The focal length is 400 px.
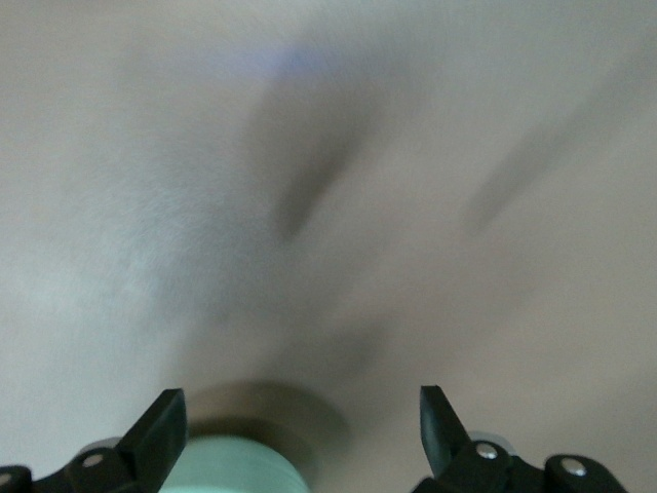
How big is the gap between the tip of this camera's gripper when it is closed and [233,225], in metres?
0.088

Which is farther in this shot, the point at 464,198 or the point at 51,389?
the point at 51,389

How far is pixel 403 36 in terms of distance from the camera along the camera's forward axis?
0.525ft

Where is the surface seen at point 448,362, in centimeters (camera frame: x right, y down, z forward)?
(7.3, 7.1, 24.7)

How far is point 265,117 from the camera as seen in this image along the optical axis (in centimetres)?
17.4

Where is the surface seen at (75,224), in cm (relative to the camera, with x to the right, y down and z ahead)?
(-12.6, -1.2, 19.5)

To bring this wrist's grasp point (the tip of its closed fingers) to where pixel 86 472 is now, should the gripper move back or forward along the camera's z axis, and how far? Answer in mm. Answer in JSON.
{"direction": "back", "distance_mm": 66}

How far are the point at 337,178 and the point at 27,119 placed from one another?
0.452 feet

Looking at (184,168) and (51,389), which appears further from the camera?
(51,389)

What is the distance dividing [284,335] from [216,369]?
0.050m

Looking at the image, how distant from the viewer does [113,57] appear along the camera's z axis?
160 millimetres

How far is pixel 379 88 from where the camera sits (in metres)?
0.169

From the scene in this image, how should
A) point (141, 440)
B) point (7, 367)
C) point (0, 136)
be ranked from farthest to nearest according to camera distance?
1. point (7, 367)
2. point (0, 136)
3. point (141, 440)

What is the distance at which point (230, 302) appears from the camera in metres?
0.220

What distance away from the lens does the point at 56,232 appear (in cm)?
19.6

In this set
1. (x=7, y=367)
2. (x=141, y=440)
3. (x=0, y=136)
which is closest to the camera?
(x=141, y=440)

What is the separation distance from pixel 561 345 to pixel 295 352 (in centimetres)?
16.5

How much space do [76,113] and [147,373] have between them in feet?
0.503

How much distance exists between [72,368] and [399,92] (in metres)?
0.243

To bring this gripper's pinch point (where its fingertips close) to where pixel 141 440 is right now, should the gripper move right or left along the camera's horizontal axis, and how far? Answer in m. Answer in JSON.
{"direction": "left", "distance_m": 0.044}

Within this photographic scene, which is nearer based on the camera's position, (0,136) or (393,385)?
(0,136)

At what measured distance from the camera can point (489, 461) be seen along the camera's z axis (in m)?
0.100

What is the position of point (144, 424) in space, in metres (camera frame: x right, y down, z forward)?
(-0.057, 0.054, 0.121)

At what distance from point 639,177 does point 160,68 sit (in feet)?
0.745

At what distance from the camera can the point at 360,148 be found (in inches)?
7.16

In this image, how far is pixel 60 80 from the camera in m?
0.164

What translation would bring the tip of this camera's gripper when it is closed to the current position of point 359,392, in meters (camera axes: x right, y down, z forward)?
(0.029, 0.034, 0.093)
